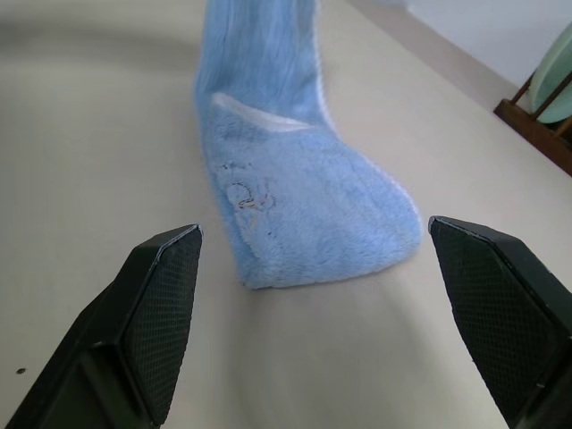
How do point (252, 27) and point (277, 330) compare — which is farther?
point (252, 27)

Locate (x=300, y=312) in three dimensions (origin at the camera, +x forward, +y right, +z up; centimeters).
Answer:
(16.1, 0.9, -4.5)

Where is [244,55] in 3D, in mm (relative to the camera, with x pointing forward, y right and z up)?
(246, -26, 111)

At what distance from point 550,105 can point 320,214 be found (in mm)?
389

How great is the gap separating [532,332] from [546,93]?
0.53 meters

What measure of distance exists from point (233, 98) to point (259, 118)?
0.079 feet

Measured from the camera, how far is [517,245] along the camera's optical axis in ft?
0.24

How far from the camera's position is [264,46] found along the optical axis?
24.5 cm

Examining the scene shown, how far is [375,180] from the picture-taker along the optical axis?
23.7cm

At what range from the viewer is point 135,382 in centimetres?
6.1

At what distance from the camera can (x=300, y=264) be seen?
0.563 ft

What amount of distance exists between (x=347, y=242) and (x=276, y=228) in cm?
3.9

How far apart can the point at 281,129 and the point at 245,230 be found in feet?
0.37

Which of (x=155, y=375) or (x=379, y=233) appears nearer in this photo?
(x=155, y=375)

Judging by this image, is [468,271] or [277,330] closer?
[468,271]

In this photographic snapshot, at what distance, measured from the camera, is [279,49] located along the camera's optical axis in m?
0.25

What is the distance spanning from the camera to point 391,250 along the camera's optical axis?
0.19 m

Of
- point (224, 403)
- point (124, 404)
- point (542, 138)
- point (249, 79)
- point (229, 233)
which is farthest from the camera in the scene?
point (542, 138)

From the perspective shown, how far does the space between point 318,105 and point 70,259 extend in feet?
0.70

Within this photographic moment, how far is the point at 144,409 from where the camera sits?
65 mm

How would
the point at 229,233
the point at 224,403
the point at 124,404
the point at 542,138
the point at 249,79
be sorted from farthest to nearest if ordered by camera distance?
1. the point at 542,138
2. the point at 249,79
3. the point at 229,233
4. the point at 224,403
5. the point at 124,404

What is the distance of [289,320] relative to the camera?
15.7cm

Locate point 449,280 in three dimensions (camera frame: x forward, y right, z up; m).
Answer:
(0.094, 0.045, -0.018)
